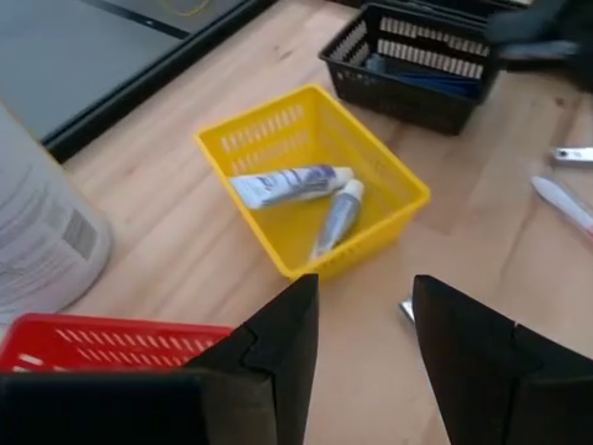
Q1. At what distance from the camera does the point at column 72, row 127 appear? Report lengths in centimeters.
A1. 39.9 centimeters

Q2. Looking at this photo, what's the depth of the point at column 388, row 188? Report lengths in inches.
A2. 11.6 inches

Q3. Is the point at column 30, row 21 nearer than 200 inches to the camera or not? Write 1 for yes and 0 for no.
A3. 1

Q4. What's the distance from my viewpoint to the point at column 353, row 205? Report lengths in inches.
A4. 11.7 inches

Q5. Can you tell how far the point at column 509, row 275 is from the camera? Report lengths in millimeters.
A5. 279 millimeters

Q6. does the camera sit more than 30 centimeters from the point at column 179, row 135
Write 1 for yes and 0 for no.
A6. 1

